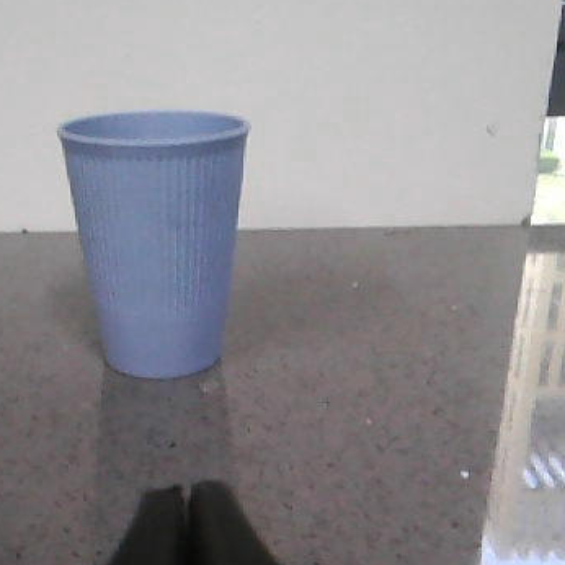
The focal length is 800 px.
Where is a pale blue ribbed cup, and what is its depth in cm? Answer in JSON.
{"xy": [155, 177], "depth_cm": 30.5}
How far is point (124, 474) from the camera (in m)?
0.291
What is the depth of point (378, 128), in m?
0.548
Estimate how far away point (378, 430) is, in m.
0.318
